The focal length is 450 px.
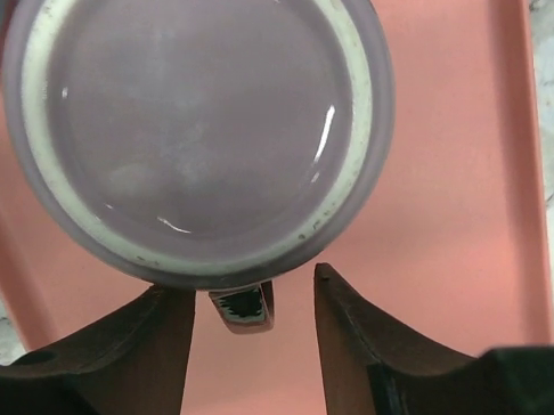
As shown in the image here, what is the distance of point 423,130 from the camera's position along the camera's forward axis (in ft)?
0.59

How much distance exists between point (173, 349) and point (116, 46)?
0.07m

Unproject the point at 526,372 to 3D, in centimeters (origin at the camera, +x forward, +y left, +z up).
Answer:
(3.3, -1.9, -1.2)

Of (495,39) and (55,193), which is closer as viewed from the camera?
(55,193)

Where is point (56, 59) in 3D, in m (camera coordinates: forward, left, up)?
(0.085, 0.042, 0.028)

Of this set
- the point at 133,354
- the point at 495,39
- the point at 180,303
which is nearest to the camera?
the point at 133,354

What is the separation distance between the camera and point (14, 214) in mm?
179

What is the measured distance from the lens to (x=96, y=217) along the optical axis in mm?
92

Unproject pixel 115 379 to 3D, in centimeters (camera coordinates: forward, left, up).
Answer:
(7.4, 2.7, -2.9)

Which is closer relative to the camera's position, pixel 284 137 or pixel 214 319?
pixel 284 137

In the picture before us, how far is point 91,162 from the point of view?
90 mm

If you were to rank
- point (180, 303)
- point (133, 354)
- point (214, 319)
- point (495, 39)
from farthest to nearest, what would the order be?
1. point (214, 319)
2. point (495, 39)
3. point (180, 303)
4. point (133, 354)

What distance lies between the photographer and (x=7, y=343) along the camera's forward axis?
7.75 inches

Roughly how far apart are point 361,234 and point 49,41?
13.9 cm

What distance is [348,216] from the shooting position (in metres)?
0.10

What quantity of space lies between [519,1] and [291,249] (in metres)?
0.14

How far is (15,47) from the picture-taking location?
0.276ft

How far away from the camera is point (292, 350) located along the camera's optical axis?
0.20 metres

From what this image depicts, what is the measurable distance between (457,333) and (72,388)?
18.6cm

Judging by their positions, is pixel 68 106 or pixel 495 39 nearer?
pixel 68 106

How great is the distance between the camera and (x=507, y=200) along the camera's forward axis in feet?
0.62

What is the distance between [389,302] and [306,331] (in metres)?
0.04
